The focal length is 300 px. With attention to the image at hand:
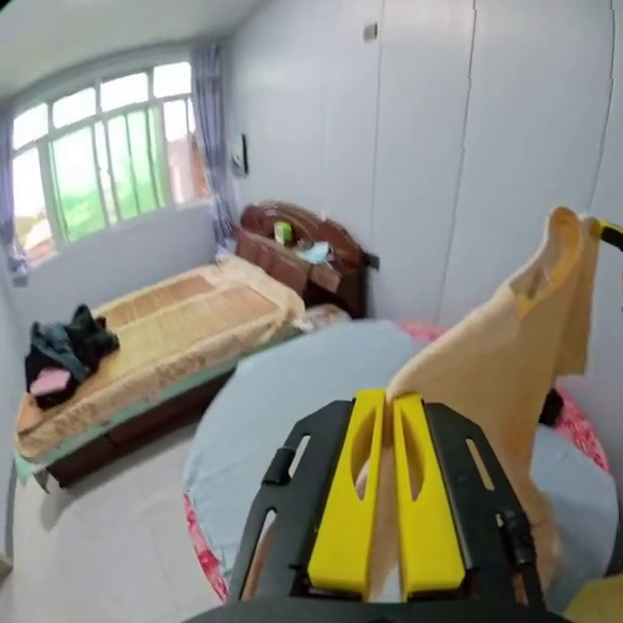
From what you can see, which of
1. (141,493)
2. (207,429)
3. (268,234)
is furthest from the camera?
(268,234)

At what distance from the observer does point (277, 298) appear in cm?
274.7

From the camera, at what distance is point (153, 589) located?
1217 mm

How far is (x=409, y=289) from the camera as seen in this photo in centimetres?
197.9

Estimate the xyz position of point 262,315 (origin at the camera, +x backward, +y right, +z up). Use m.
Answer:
(-2.538, -0.404, -0.026)

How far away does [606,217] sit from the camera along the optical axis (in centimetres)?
83.8

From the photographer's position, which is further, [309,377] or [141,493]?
[141,493]

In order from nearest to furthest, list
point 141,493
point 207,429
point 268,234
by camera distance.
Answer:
point 207,429 → point 141,493 → point 268,234

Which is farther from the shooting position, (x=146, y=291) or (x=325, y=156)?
(x=146, y=291)

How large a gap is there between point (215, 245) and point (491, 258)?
13.288 ft

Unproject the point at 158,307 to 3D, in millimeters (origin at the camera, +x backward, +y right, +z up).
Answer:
(-3048, -1572, 117)

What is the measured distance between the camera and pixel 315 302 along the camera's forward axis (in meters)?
2.600

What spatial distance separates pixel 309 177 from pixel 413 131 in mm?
1228

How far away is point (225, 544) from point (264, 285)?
250.2 cm

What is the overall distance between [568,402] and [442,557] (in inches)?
58.50

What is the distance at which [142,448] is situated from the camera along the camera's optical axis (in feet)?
7.305

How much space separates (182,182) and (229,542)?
15.243ft

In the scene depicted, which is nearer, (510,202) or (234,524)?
(234,524)

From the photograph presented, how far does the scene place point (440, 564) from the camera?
47mm

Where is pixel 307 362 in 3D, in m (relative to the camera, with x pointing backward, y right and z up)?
(-1.389, -0.022, -0.226)

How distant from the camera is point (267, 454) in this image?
0.947 metres

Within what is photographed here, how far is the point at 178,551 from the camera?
144.0 cm

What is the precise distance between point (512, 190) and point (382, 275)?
1114mm
